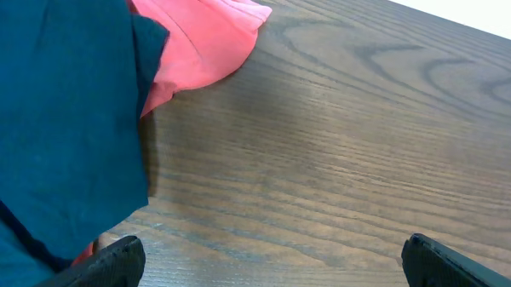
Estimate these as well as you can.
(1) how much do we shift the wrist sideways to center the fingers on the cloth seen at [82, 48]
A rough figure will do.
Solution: Roughly 6 inches to the left.
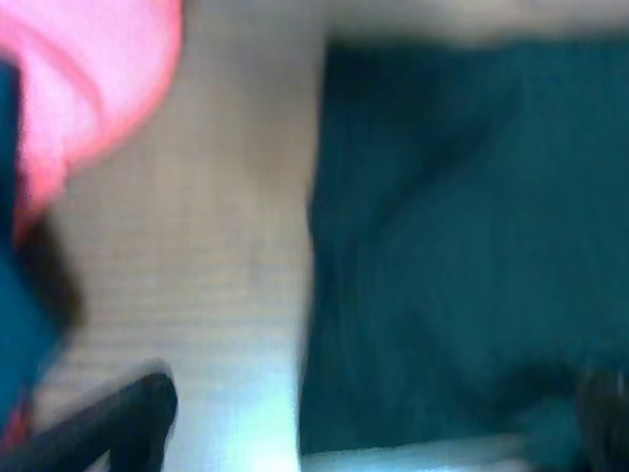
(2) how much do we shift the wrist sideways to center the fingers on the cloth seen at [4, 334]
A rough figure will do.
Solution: Roughly 7 inches to the left.
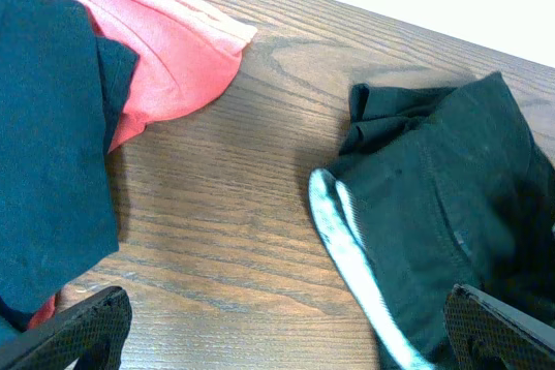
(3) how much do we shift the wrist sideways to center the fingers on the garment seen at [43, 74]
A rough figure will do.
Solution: Roughly 7 inches to the left.
